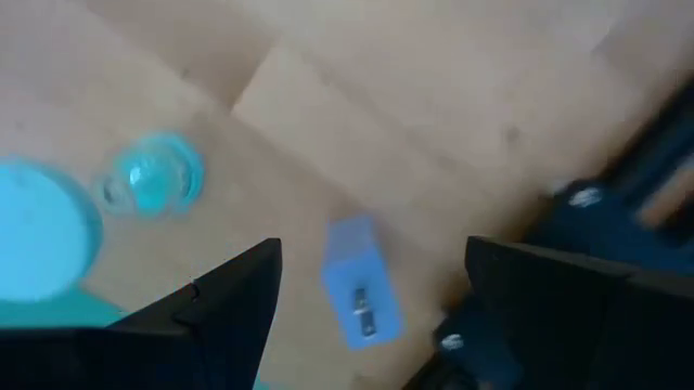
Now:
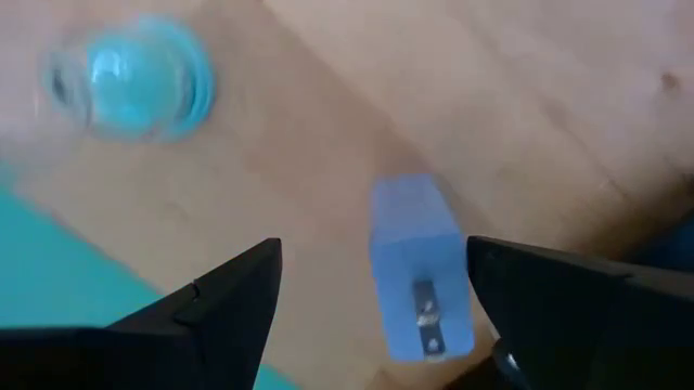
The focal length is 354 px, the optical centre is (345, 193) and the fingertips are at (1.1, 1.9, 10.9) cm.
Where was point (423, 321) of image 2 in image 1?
[360, 313]
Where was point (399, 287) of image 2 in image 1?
[343, 294]
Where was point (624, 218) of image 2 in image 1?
[501, 228]
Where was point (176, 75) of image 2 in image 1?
[178, 171]
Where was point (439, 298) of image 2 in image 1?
[368, 296]
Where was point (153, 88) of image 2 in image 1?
[165, 180]
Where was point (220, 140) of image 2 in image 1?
[211, 209]
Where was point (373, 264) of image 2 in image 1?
[323, 280]
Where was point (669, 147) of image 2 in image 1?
[523, 176]
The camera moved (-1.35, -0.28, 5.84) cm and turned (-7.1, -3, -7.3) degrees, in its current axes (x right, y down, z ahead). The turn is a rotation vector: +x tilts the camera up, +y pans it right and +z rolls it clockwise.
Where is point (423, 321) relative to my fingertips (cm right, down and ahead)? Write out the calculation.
In image 1: (360, 313)
Lens distortion: small
Corrected for the turn = (360, 313) rotated by (7.1, 3, 7.3) degrees = (366, 268)
Disparity in x = 366 - 423 = -57 px
Pixels from centre = 366 - 345 = 21 px
Depth = (focal length * move right - pixels from centre * move ahead) / disparity = (354 * (-1.35) - 21 * 5.84) / (-57) = (-477.9 - 122.64) / (-57) = -600.54 / (-57) = 10.5 cm
Right of the camera = (x - centre x) * depth / focal length = (423 - 345) * 10.5 / 354 = 2.3 cm
Down from the camera = (y - centre y) * depth / focal length = (321 - 193) * 10.5 / 354 = 3.8 cm
From the fingertips = (right, down, depth) - fingertips = (2.3, 3.8, 10.5) - (1.1, 1.9, 10.9) = (1.2, 1.9, -0.4) cm
Between the fingers? maybe
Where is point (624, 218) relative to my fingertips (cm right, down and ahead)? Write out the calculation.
In image 1: (501, 228)
Lens distortion: small
Corrected for the turn = (501, 228) rotated by (7.1, 3, 7.3) degrees = (519, 205)
Disparity in x = 519 - 624 = -105 px
Pixels from centre = 519 - 345 = 174 px
Depth = (focal length * move right - pixels from centre * move ahead) / disparity = (354 * (-1.35) - 174 * 5.84) / (-105) = (-477.9 - 1016.16) / (-105) = -1494.06 / (-105) = 14.2 cm
Right of the camera = (x - centre x) * depth / focal length = (624 - 345) * 14.2 / 354 = 11.2 cm
Down from the camera = (y - centre y) * depth / focal length = (218 - 193) * 14.2 / 354 = 1.0 cm
From the fingertips = (right, down, depth) - fingertips = (11.2, 1.0, 14.2) - (1.1, 1.9, 10.9) = (10.1, -0.9, 3.3) cm
Between the fingers? no
